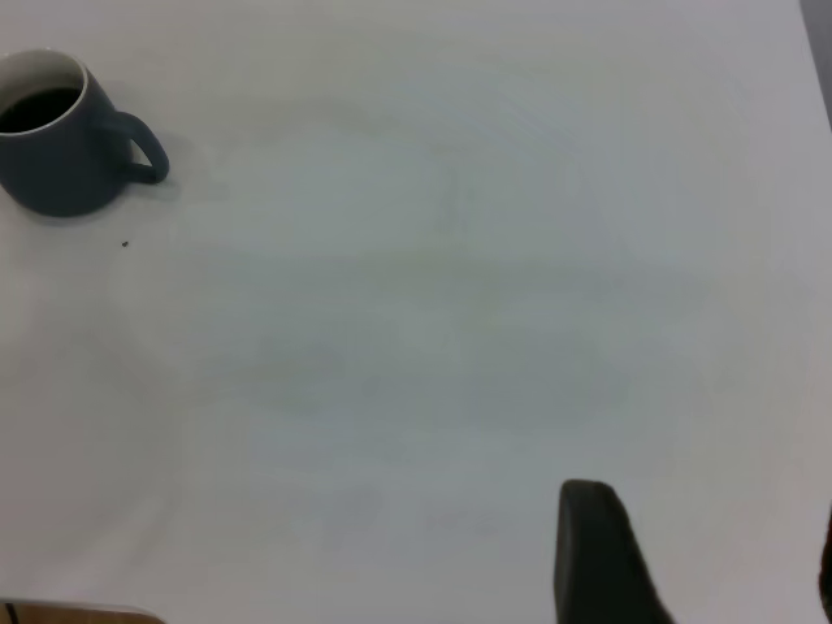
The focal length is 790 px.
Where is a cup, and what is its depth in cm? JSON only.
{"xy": [60, 157], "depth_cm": 51.7}
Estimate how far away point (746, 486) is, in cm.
47.7
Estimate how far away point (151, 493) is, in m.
0.471
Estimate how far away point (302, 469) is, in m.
0.479
